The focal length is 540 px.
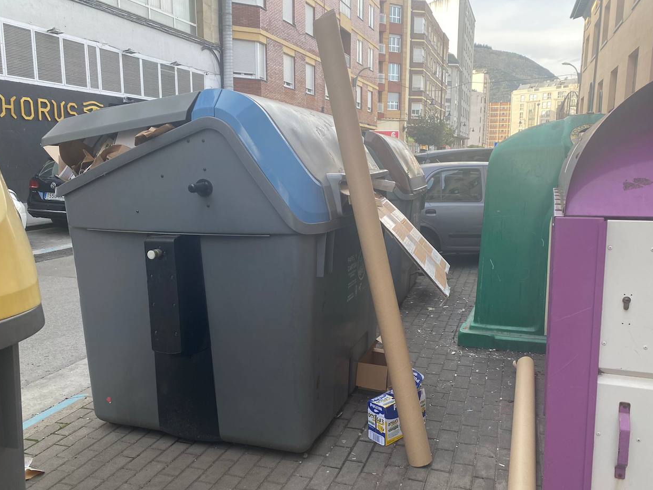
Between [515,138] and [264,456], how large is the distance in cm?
317

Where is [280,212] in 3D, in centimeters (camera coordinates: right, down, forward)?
(-22, -16, 259)

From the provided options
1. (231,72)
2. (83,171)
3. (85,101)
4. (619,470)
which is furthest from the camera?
(231,72)

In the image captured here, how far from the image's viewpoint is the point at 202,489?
268cm

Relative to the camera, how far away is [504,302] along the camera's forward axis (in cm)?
460

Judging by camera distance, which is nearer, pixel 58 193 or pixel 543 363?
pixel 58 193

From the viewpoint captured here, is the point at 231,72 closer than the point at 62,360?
No

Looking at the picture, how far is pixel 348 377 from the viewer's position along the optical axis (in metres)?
3.51

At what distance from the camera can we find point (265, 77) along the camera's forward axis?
23800 millimetres

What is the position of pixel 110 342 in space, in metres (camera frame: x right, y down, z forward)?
(-1.26, 0.57, 3.12)

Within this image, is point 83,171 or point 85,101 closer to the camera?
point 83,171

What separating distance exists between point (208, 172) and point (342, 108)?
0.74 m

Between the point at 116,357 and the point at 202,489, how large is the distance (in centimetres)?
94

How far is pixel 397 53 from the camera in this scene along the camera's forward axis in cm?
5597

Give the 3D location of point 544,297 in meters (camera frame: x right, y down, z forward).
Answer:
(1.81, 0.43, 4.42)

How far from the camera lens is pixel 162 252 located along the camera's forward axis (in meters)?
2.77

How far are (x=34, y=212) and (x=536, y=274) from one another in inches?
431

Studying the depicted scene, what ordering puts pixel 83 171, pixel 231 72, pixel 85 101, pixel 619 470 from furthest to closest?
1. pixel 231 72
2. pixel 85 101
3. pixel 83 171
4. pixel 619 470

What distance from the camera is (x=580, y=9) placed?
23312mm

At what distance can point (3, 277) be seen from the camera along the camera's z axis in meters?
1.34

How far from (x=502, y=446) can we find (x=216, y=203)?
2.09m

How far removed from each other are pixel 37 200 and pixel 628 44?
14.1 metres

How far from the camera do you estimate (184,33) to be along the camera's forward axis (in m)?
20.1
